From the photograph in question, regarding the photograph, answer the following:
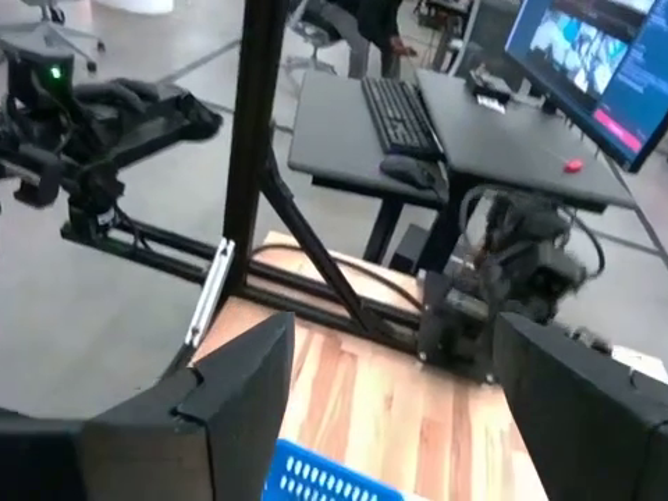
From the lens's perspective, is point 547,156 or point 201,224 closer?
point 547,156

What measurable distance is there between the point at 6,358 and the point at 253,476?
5.804 ft

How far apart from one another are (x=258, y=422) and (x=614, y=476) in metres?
0.056

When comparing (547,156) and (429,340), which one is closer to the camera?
(429,340)

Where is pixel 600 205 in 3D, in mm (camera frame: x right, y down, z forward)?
(606, -103, 999)

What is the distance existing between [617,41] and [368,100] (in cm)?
62.0

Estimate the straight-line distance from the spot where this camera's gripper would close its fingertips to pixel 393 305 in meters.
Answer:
0.651

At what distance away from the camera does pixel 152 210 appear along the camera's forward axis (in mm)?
2162

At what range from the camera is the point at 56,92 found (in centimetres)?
55.3

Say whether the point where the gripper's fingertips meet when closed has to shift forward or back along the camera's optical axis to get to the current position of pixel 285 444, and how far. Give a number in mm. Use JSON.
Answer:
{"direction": "forward", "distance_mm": 240}

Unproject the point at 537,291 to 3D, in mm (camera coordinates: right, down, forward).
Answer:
(208, 42, 452)

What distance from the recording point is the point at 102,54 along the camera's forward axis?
3.276 meters

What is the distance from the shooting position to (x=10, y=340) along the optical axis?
1.530 metres

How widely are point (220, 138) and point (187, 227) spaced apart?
90.2 centimetres

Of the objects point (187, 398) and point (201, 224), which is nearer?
point (187, 398)

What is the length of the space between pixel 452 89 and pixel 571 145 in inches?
14.44

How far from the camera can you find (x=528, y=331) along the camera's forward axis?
9.1cm

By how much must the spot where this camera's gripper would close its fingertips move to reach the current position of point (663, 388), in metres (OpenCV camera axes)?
(0.034, 0.002, -0.043)

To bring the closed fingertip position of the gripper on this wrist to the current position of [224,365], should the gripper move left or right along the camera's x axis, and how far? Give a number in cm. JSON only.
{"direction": "left", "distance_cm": 3.3}

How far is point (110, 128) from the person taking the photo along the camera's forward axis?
64.1 cm

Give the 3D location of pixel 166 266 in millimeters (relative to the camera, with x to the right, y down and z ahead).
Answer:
(-261, 25, 718)

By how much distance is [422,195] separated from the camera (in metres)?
0.965

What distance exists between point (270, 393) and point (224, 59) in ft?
13.283

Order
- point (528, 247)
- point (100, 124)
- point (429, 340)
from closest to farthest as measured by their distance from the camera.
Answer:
1. point (528, 247)
2. point (100, 124)
3. point (429, 340)

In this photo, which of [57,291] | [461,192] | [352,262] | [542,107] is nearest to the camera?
[352,262]

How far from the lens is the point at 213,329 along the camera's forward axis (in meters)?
0.657

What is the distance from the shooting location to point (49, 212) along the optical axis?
202.6 cm
